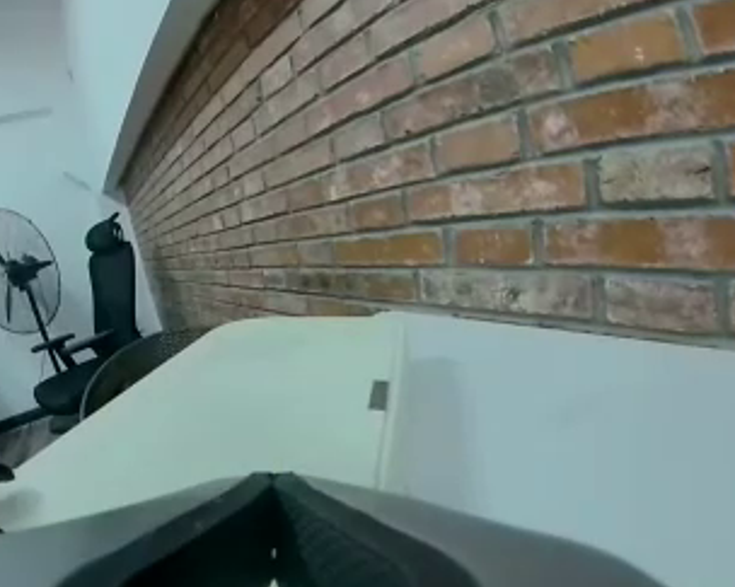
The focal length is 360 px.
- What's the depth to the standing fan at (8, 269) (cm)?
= 143.6
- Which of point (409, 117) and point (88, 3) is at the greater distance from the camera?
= point (88, 3)
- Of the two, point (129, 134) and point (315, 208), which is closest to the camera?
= point (315, 208)
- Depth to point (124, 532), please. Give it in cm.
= 5.3
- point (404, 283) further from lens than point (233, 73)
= no
